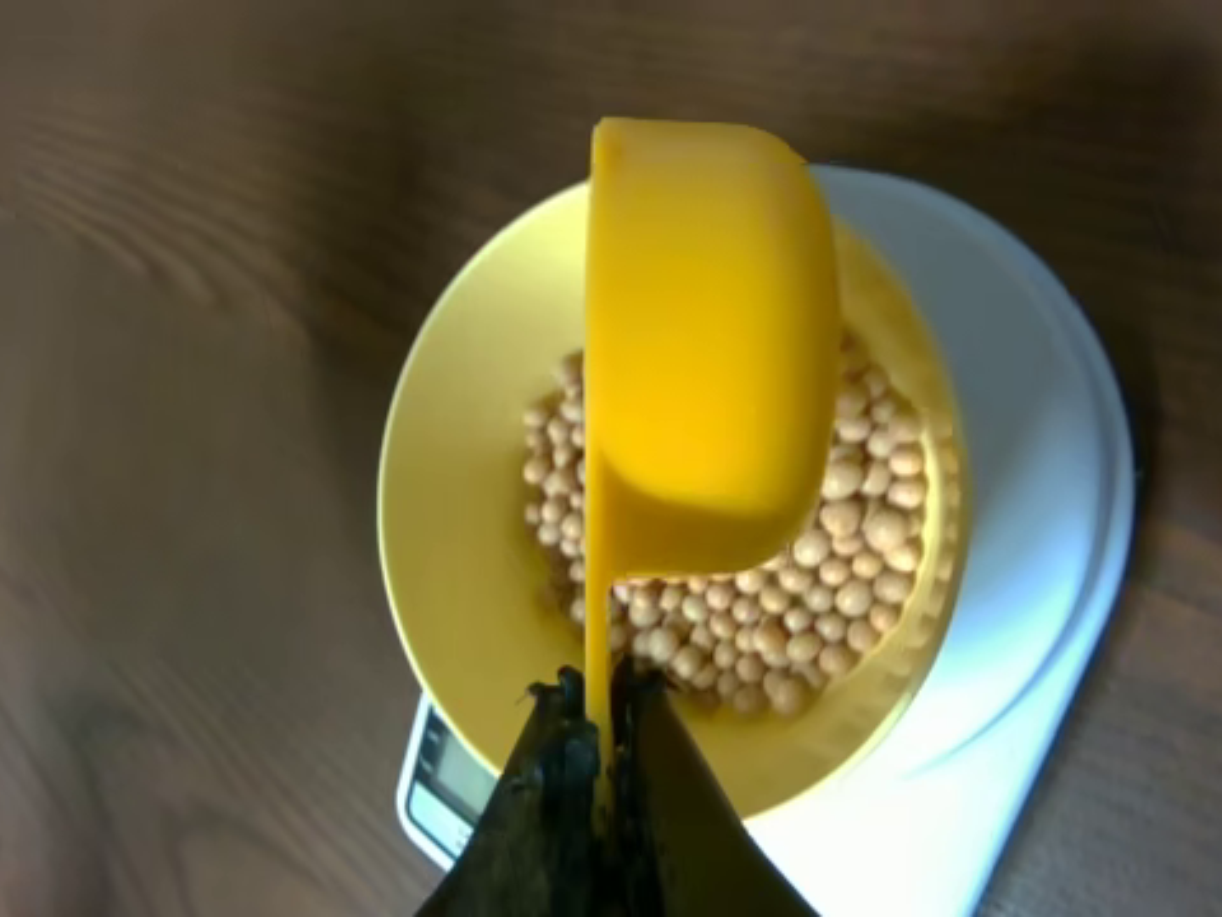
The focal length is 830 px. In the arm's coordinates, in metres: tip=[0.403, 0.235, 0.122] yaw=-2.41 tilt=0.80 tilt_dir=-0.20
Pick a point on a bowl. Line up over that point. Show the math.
Bowl: pixel (459, 383)
Where the gripper would land: (795, 699)
Gap right in the picture ~ -0.066 m
Gap up in the picture ~ 0.067 m
Picture right, in the arm's axes = (cos(yaw), sin(yaw)) = (cos(-2.41), sin(-2.41)) = (-0.744, -0.668)
Picture up, in the arm's axes = (-sin(yaw), cos(yaw)) = (0.668, -0.744)
Move = gap right * picture right + gap up * picture up = -0.066 * (-0.744, -0.668) + 0.067 * (0.668, -0.744) = (0.094, -0.006) m
New position = tip + move = (0.403, 0.235) + (0.094, -0.006) = (0.497, 0.229) m
Length of the move = sqrt(0.094**2 + (-0.006)**2) = 0.094 m
Lined up before moving (within 0.02 m)? 0.094 >= 0.02, so no
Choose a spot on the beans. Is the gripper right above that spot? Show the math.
Beans: pixel (866, 533)
Where the gripper would land: (795, 699)
Gap right in the picture ~ 0.016 m
Gap up in the picture ~ 0.031 m
Picture right, in the arm's axes = (cos(yaw), sin(yaw)) = (cos(-2.41), sin(-2.41)) = (-0.744, -0.668)
Picture up, in the arm's axes = (-sin(yaw), cos(yaw)) = (0.668, -0.744)
Move = gap right * picture right + gap up * picture up = 0.016 * (-0.744, -0.668) + 0.031 * (0.668, -0.744) = (0.009, -0.034) m
New position = tip + move = (0.403, 0.235) + (0.009, -0.034) = (0.412, 0.201) m
Length of the move = sqrt(0.009**2 + (-0.034)**2) = 0.035 m
Lined up (within 0.02 m)? 0.035 >= 0.02, so no
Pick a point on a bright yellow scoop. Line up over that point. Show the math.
Bright yellow scoop: pixel (711, 332)
Where the gripper would land: (795, 699)
Gap right in the picture ~ 0.018 m, ignoring height (the point only appears left of the landing spot because of the viewpoint)
Gap up in the picture ~ 0.047 m
Picture right, in the arm's axes = (cos(yaw), sin(yaw)) = (cos(-2.41), sin(-2.41)) = (-0.744, -0.668)
Picture up, in the arm's axes = (-sin(yaw), cos(yaw)) = (0.668, -0.744)
Move = gap right * picture right + gap up * picture up = 0.018 * (-0.744, -0.668) + 0.047 * (0.668, -0.744) = (0.018, -0.047) m
New position = tip + move = (0.403, 0.235) + (0.018, -0.047) = (0.421, 0.188) m
Length of the move = sqrt(0.018**2 + (-0.047)**2) = 0.050 m
Lined up before moving (within 0.02 m)? 0.050 >= 0.02, so no
